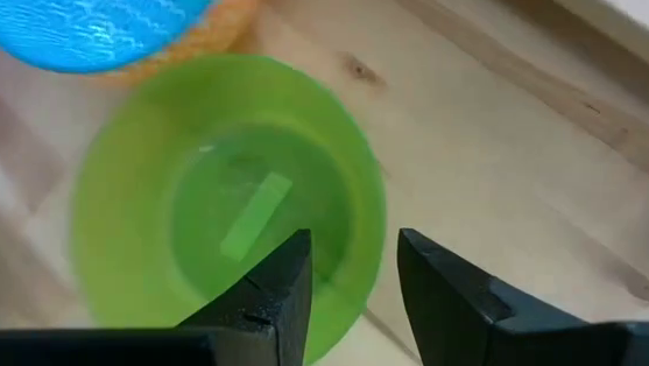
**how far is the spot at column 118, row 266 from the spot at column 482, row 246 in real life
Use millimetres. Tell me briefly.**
Somewhere around 162 millimetres.

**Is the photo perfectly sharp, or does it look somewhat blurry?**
The photo looks somewhat blurry.

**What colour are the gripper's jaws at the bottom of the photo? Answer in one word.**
Black

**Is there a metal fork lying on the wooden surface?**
No, there is no fork on the wooden surface.

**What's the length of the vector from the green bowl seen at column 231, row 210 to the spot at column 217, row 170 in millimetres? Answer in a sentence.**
I'd say 21 millimetres.

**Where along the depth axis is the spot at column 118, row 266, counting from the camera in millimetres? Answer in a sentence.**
I'd estimate 173 millimetres.

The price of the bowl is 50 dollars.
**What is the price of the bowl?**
The bowl's price is 50 dollars.

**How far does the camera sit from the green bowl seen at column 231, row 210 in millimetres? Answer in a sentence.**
Its depth is about 183 millimetres.

